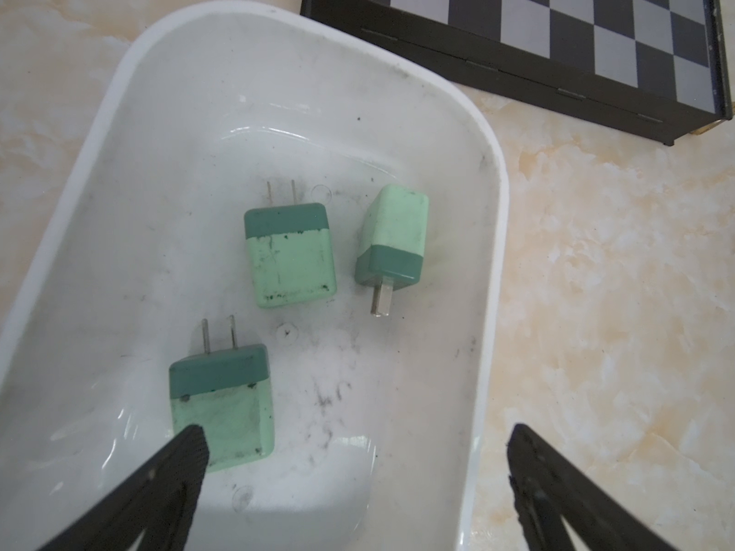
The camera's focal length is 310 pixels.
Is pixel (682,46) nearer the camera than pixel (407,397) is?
no
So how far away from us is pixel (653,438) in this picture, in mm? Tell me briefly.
Around 221 mm.
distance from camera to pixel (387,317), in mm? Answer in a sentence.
It's 184 mm away.
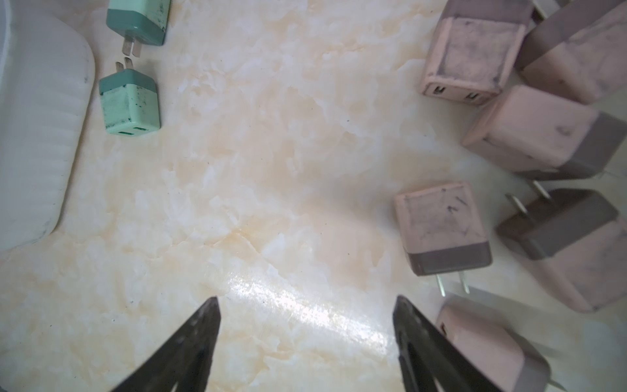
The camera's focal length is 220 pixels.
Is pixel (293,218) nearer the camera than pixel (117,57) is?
yes
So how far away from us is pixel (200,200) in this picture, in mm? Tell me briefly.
Around 201 mm.
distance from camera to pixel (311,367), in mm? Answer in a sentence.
It's 172 mm away.
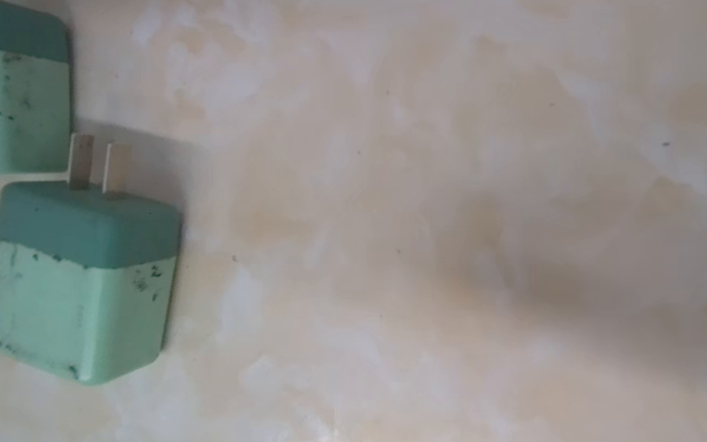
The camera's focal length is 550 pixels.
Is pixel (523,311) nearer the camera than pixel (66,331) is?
yes
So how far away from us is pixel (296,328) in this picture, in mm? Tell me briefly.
Around 165 mm.
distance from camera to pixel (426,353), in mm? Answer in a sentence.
It's 147 mm away.
